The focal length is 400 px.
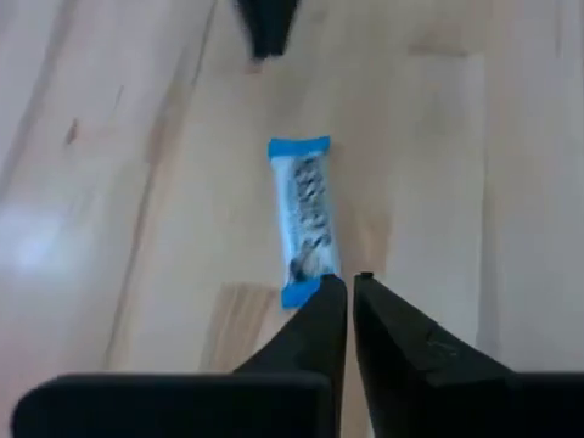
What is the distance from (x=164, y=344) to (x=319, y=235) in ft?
0.33

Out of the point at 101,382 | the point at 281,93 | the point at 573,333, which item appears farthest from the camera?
the point at 281,93

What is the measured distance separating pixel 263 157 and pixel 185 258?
0.07 metres

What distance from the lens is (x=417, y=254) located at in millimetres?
190

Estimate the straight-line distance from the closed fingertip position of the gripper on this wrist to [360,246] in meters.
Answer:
0.09

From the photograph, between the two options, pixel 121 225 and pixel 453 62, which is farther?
pixel 121 225

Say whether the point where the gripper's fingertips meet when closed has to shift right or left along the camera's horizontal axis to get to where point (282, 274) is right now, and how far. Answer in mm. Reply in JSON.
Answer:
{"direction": "left", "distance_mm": 21}

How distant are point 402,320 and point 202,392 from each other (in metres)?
0.05

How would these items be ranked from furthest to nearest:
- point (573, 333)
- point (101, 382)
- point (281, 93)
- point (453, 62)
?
1. point (281, 93)
2. point (453, 62)
3. point (573, 333)
4. point (101, 382)

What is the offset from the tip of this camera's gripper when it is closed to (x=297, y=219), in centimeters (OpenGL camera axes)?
(-1.3, 2.0, -9.4)

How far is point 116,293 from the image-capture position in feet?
0.75

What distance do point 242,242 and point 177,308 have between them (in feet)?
0.16

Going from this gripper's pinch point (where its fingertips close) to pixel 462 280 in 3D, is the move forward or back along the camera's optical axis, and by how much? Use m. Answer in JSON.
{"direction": "forward", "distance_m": 0.073}

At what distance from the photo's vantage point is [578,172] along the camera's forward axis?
7.12 inches

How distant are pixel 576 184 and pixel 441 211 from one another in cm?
6.4

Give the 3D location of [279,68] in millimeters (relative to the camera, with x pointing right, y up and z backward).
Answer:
(-7, 92, -244)

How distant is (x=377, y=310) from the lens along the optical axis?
0.263 feet

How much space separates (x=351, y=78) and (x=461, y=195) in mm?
94

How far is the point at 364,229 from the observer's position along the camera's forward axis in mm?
201

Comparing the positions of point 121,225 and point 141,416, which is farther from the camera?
point 121,225

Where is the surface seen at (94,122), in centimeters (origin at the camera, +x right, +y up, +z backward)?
(-13.2, 6.5, -27.0)

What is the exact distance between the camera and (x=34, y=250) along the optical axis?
252 mm

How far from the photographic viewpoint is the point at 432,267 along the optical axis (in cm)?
18.7

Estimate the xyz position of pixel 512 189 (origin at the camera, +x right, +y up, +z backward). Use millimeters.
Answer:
(108, 15, -187)

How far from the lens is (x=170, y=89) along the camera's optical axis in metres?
0.26

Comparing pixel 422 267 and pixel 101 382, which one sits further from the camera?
pixel 422 267

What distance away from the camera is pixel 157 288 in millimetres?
222
